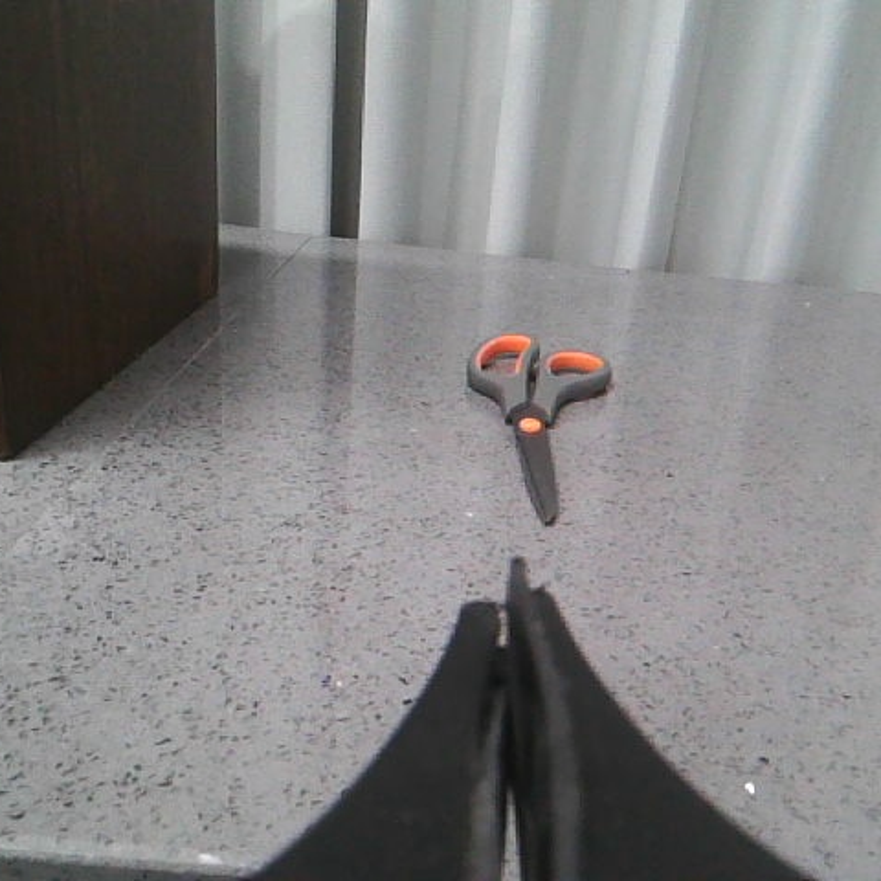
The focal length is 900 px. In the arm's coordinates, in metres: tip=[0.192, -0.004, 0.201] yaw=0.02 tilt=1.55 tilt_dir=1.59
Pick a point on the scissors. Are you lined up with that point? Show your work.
Scissors: at (535, 406)
Going straight down, the gripper lands: below the picture
Gap right in the picture ≈ 0.019 m
Gap up in the picture ≈ 0.315 m
Picture right, in the arm's axes = (cos(yaw), sin(yaw)) = (cos(0.02), sin(0.02)) = (1.000, 0.020)
Picture up, in the arm's axes = (-sin(yaw), cos(yaw)) = (-0.020, 1.000)
Move = gap right * picture right + gap up * picture up = 0.019 * (1.000, 0.020) + 0.315 * (-0.020, 1.000) = (0.013, 0.315) m
New position = tip + move = (0.192, -0.004) + (0.013, 0.315) = (0.205, 0.311) m
Distance to move = sqrt(0.013^2 + 0.315^2) = 0.315 m
Lined up (within 0.02 m)? 0.315 >= 0.02, so no
